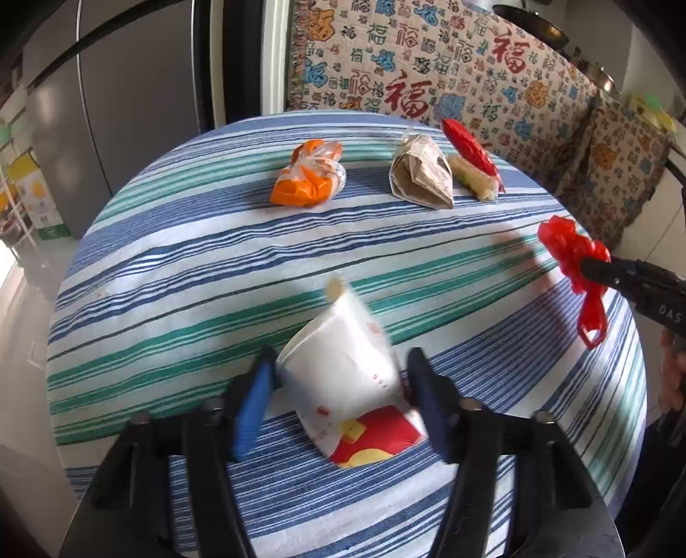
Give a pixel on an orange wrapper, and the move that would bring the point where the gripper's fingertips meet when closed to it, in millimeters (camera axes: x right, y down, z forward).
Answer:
[307,176], offset (-24, -111, 46)

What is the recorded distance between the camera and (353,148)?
0.970 ft

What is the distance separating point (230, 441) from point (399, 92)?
2.354ft

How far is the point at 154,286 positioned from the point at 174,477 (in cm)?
11.8

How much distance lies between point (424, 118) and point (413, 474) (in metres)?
0.735

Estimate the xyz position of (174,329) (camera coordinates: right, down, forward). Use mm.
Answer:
(-95, 26, 128)

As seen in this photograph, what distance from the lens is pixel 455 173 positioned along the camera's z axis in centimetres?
28.1

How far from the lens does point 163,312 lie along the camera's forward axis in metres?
0.133

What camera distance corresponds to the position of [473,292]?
0.173m

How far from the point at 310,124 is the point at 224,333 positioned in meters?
0.337

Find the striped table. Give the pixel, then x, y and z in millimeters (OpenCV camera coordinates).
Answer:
[172,266], at (-115, -12, 154)

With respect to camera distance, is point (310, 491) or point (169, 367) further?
point (169, 367)

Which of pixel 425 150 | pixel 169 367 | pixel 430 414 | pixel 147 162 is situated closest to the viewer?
pixel 430 414

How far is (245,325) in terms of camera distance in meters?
0.137

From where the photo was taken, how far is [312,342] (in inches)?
3.77

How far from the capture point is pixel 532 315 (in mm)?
167

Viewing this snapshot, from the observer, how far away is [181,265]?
156 mm

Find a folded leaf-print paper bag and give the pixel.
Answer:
[422, 174]

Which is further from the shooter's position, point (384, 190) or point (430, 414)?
point (384, 190)

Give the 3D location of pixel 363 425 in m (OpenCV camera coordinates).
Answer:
(0.009, 0.055, 0.091)
